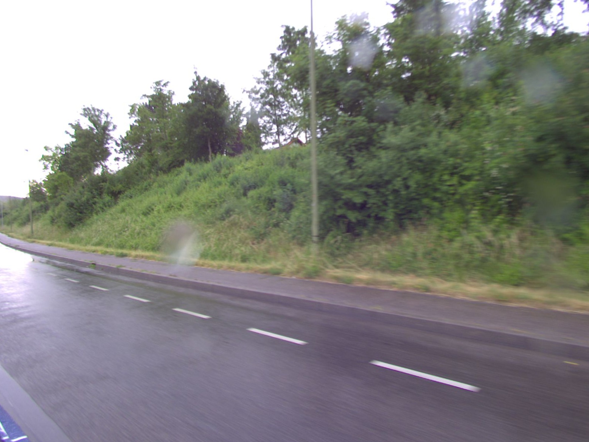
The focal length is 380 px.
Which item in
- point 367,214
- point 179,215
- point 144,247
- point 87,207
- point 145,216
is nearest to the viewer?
point 367,214

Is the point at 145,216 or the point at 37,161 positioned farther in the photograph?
the point at 37,161

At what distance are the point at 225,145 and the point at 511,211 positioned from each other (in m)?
29.6

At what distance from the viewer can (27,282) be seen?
10.0 m

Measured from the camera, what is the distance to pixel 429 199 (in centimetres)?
922

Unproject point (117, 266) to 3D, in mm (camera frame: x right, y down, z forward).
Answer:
(-5677, 1415, 12006)

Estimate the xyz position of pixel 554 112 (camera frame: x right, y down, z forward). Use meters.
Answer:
(5.62, -2.27, 8.25)

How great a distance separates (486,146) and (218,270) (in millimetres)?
7740

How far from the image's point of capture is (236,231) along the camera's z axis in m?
14.5

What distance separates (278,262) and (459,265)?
4965 millimetres

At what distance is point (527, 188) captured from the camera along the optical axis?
7.97m

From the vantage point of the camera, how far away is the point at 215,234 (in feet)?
48.1

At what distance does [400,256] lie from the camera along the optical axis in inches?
344

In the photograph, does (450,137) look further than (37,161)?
No

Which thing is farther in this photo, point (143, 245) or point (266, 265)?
point (143, 245)

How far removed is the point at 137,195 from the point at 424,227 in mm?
25582

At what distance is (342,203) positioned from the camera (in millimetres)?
10085

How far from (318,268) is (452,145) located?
4.50 m

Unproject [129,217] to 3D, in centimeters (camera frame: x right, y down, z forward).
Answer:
(-967, -23, 2195)

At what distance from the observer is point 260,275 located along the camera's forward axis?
9.61 meters

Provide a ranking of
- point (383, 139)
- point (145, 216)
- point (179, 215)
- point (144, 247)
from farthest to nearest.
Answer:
point (145, 216)
point (179, 215)
point (144, 247)
point (383, 139)

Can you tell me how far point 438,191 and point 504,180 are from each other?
149 cm

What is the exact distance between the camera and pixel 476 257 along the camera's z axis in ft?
25.9
